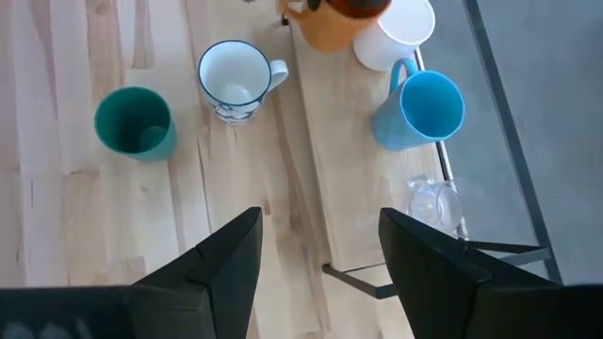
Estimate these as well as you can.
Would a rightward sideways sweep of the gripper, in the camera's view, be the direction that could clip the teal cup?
No

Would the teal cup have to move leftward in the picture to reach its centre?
No

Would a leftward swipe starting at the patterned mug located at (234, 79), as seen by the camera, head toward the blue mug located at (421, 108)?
No

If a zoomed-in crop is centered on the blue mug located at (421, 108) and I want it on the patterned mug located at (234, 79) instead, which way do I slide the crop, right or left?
Left

